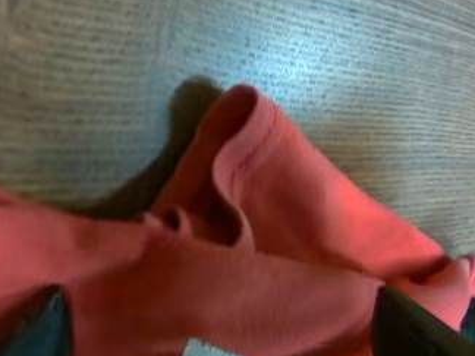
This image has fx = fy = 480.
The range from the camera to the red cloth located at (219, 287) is 11 centimeters.
